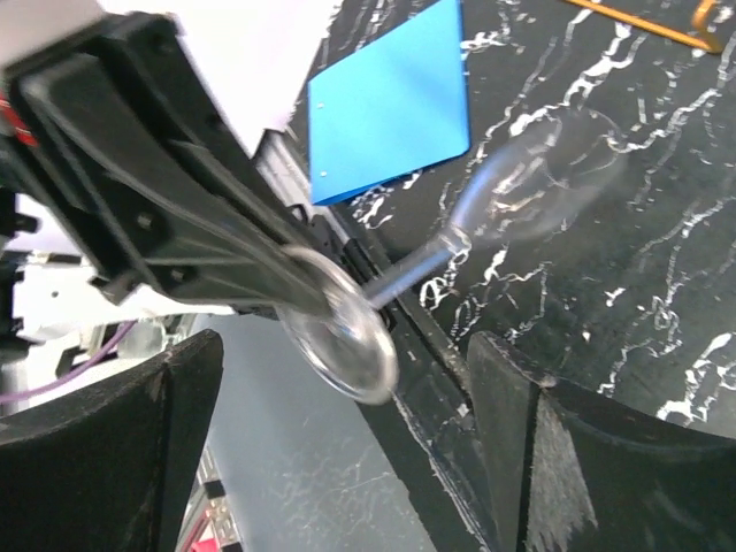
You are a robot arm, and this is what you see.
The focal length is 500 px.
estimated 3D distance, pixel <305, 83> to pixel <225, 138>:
54 cm.
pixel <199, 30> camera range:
61 cm.
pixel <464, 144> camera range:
45 cm.
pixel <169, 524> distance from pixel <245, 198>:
11 cm.
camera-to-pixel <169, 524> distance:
11 cm.
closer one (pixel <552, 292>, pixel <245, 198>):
Pixel <245, 198>.
